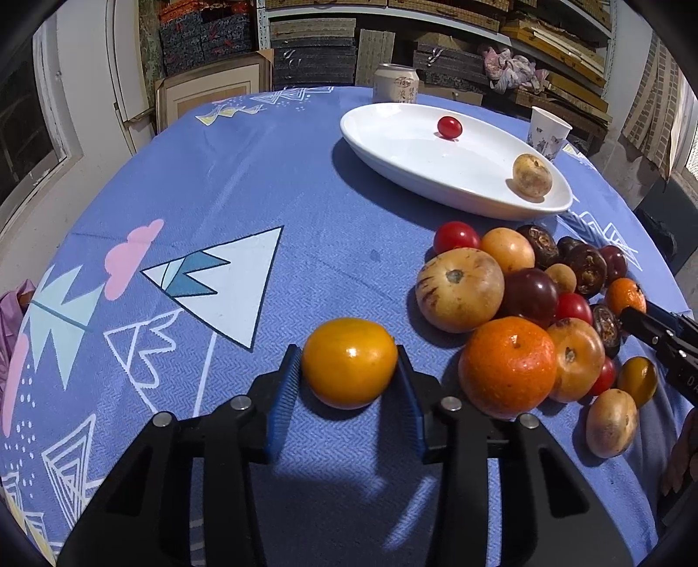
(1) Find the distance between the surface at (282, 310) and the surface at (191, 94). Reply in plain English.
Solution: I'd say 1401 mm.
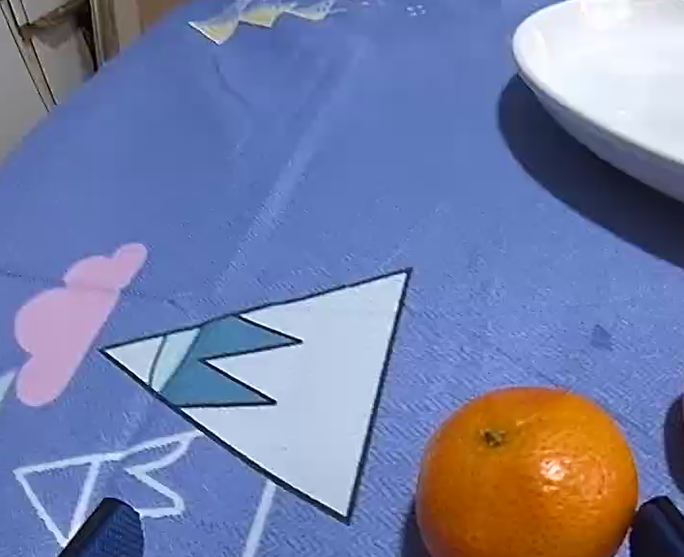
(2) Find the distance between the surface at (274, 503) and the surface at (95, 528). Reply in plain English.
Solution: I'd say 61 mm.
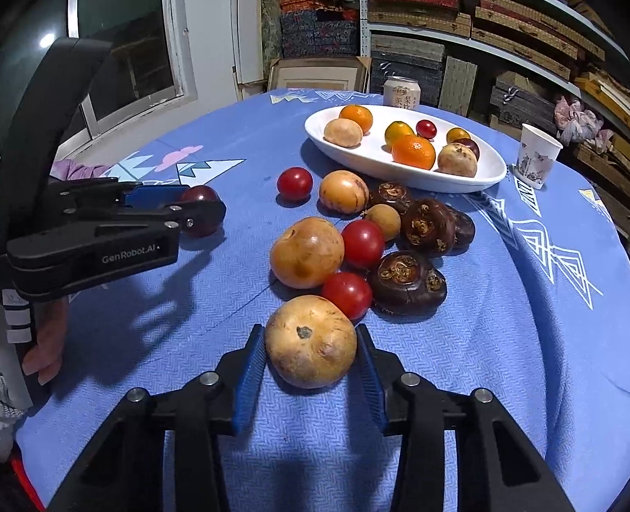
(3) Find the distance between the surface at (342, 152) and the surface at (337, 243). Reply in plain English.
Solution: I'd say 117 mm.
